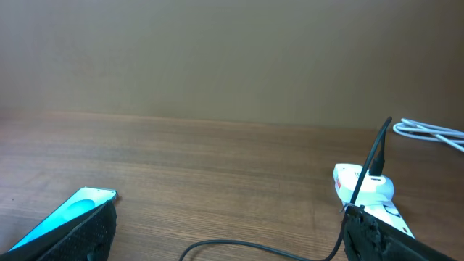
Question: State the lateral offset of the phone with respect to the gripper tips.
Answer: left 21.7 centimeters

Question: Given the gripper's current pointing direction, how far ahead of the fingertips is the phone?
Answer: 20.9 centimeters

